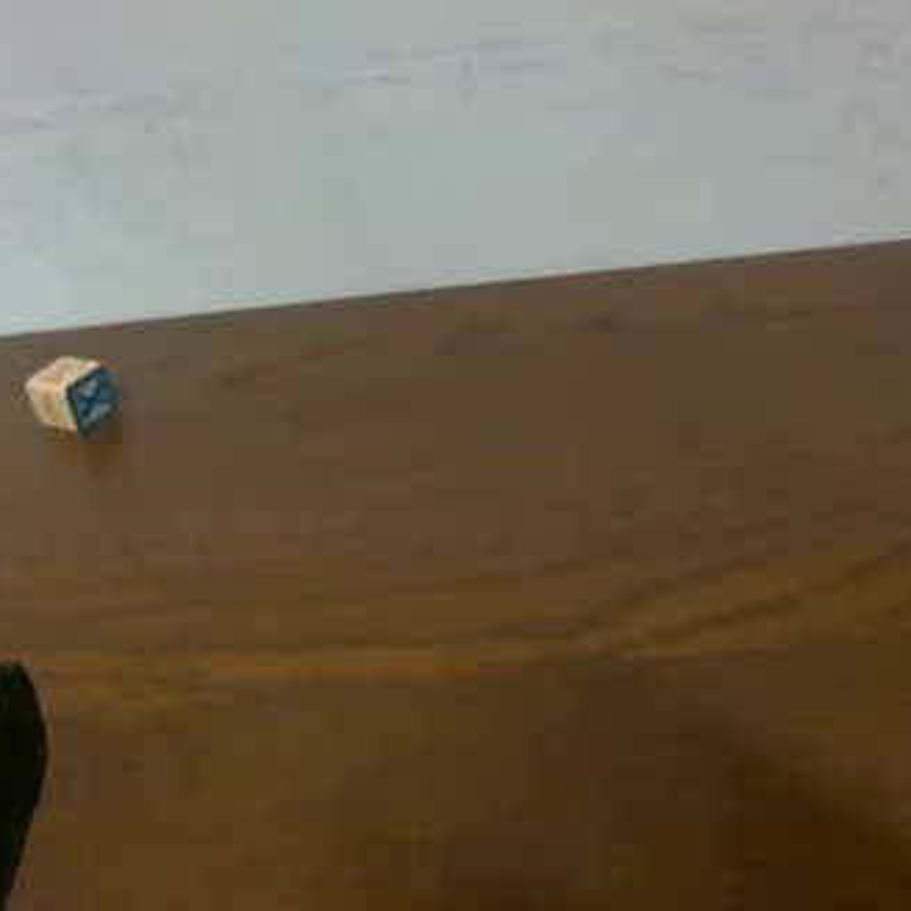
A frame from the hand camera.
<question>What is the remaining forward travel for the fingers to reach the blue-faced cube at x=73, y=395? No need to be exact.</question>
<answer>15 inches forward.</answer>
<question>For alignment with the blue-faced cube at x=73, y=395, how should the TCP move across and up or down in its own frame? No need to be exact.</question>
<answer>It's 9 inches left and 5 inches down.</answer>
